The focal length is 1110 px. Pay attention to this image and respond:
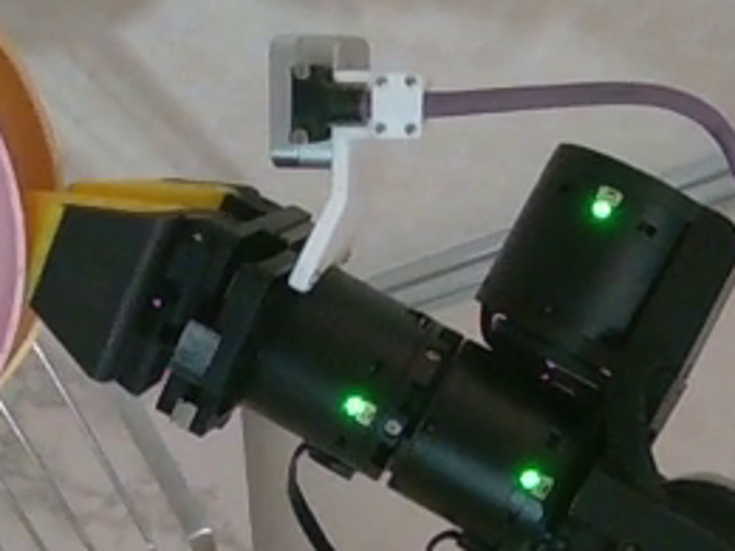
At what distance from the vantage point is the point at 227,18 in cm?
68.0

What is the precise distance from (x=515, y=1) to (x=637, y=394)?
0.423 m

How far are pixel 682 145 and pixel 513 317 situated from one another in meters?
0.561

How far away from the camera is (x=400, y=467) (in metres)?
0.338

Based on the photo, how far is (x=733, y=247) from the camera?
33.8cm

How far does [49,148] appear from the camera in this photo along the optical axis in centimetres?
36.4

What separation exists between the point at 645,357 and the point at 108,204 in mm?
169

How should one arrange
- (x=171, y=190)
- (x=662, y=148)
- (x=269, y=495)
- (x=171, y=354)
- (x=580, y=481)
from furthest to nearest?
(x=269, y=495) > (x=662, y=148) > (x=171, y=190) > (x=171, y=354) > (x=580, y=481)

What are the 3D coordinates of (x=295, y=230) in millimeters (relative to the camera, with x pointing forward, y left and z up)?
(374, 25, 15)

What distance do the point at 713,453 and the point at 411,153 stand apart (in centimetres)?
30.7

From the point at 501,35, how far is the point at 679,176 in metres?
0.230

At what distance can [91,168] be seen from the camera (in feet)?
2.572

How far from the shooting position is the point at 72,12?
2.160 ft

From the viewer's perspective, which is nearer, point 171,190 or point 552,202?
point 552,202

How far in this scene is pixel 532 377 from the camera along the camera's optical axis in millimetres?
338

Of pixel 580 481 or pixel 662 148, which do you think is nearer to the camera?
pixel 580 481

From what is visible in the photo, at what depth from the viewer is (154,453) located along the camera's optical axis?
75.3 cm

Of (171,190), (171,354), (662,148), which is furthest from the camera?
(662,148)

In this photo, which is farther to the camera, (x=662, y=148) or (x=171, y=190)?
(x=662, y=148)

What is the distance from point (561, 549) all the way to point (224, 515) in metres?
0.548

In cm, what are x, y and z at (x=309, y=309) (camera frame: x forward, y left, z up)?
(34.0, 1.8, -1.1)

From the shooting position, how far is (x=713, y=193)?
0.872m

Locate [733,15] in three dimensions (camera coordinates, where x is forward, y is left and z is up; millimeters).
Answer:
(739, -237, 168)
